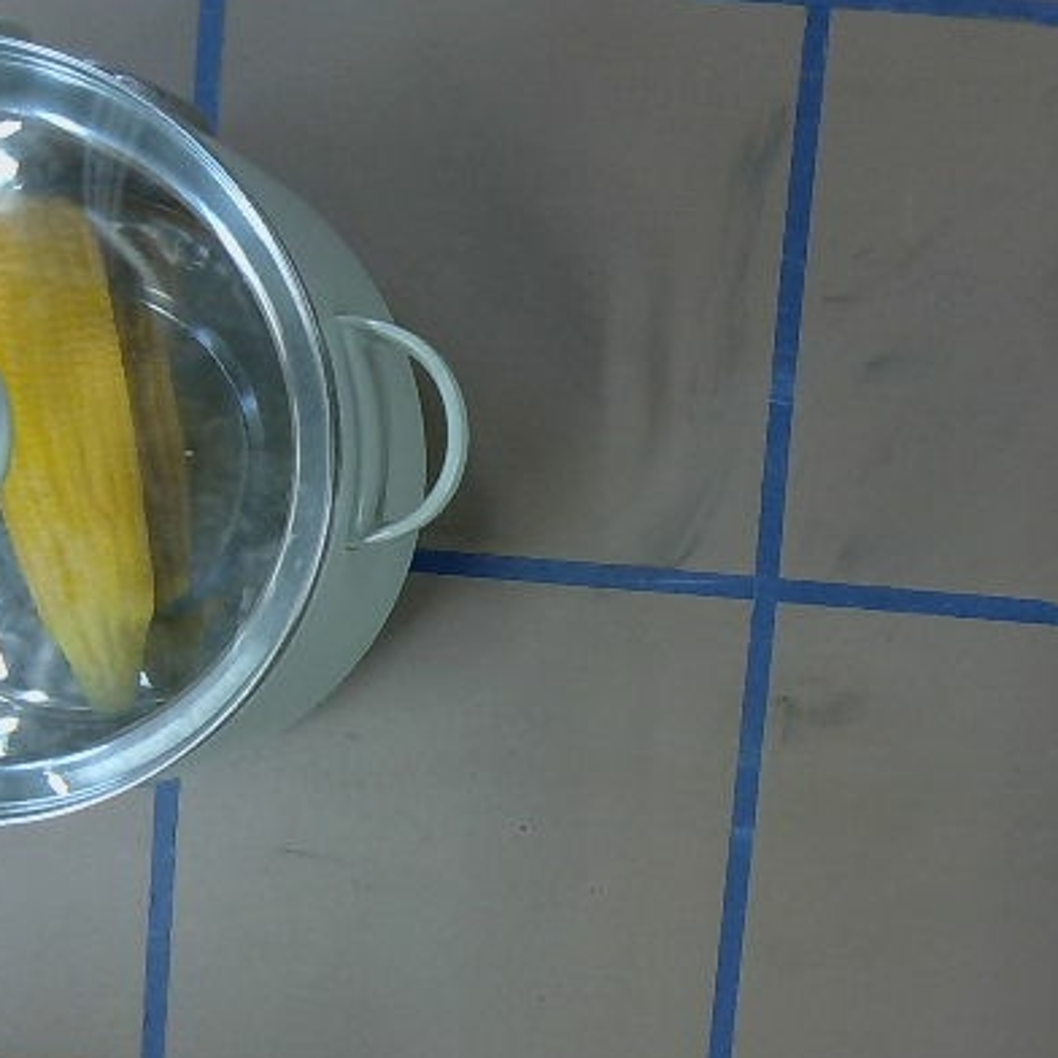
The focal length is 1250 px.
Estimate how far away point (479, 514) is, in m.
0.516
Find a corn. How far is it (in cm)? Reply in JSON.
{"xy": [22, 265], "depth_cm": 41.3}
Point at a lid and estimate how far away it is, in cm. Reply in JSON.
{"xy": [71, 392], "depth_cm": 41.1}
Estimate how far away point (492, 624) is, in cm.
52.0
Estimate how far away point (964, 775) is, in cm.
52.5
